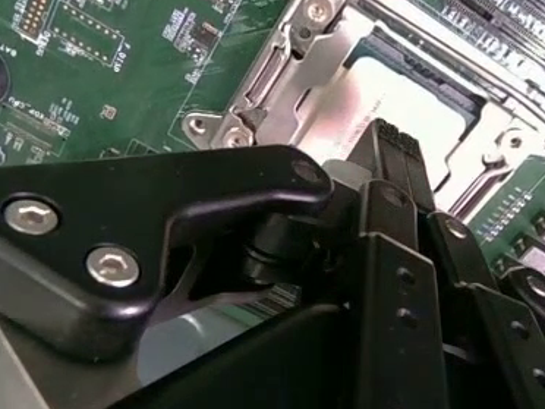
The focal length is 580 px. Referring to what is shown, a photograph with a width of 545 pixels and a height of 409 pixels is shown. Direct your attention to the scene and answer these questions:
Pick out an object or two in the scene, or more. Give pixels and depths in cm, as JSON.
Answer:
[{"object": "socket", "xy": [383, 84], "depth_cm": 16.0}]

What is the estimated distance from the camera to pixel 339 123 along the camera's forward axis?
0.551ft

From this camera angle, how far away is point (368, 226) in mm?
107

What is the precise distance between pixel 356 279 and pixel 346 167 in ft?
0.165

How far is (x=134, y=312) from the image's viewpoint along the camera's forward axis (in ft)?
0.237

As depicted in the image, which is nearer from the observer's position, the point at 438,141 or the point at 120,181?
the point at 120,181

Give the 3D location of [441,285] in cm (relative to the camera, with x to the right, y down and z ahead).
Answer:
(3.2, 1.5, 10.8)

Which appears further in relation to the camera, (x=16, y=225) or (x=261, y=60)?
(x=261, y=60)

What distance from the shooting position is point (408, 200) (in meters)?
0.124

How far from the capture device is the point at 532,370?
8.1 cm

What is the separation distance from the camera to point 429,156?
0.556ft

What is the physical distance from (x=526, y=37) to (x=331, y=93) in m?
0.056

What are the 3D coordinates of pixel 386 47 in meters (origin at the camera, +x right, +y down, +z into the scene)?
(0.032, -0.044, 0.158)

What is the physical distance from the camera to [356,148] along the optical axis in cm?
15.5

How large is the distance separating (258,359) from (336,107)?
10.4 centimetres

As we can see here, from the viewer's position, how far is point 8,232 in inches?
2.90

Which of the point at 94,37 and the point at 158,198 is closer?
the point at 158,198

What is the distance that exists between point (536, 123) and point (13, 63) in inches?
6.21
